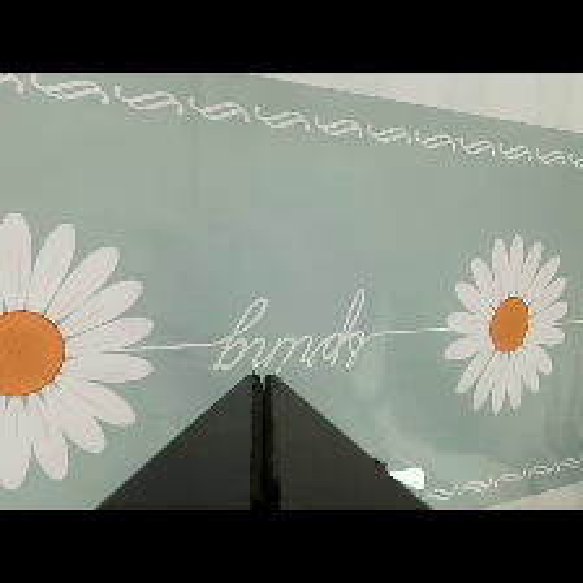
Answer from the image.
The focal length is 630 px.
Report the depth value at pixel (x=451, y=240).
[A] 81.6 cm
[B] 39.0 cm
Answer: B
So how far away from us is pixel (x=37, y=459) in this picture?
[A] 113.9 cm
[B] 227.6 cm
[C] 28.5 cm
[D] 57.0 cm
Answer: C
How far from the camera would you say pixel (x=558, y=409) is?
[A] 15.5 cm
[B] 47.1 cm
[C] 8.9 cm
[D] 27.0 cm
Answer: B
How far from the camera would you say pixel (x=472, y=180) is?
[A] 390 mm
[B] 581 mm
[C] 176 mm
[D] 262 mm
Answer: A
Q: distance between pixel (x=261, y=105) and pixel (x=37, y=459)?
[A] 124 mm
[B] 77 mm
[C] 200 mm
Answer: C
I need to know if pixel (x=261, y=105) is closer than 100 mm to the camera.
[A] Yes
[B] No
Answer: B
